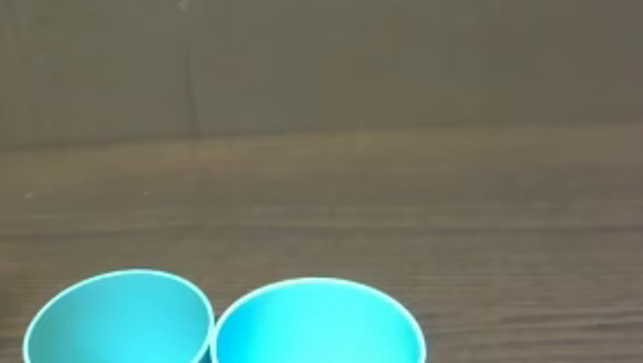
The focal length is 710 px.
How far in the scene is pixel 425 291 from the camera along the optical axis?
0.43 m

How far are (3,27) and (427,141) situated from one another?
1.220 ft

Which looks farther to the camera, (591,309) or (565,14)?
(565,14)

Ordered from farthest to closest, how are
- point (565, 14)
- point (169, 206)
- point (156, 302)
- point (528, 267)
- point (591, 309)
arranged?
point (565, 14) > point (169, 206) > point (528, 267) > point (591, 309) > point (156, 302)

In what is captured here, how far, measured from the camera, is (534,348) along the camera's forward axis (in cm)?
38.7

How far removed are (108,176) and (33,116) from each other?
11.0 cm

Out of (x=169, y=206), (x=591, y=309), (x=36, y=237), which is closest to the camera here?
(x=591, y=309)

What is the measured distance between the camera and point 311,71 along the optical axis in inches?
23.71

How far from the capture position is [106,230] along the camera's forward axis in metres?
0.49

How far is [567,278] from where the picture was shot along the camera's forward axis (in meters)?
0.44

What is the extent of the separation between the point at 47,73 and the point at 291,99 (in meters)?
0.22

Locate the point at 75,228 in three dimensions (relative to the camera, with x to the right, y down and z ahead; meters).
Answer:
(-0.180, 0.035, 0.498)

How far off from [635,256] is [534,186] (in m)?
0.09

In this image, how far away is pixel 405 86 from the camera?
612 millimetres

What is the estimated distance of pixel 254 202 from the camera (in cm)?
52.6

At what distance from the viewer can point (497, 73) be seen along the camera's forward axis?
61.0 centimetres

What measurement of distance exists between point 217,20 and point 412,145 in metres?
0.19

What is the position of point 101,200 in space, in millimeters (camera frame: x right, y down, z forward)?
(-172, 15, 535)

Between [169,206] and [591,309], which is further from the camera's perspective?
[169,206]

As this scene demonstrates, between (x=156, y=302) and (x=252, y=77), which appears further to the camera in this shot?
(x=252, y=77)

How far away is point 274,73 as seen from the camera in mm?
602

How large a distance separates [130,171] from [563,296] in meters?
0.33

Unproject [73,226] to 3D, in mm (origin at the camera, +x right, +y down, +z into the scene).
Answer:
(-183, 33, 502)
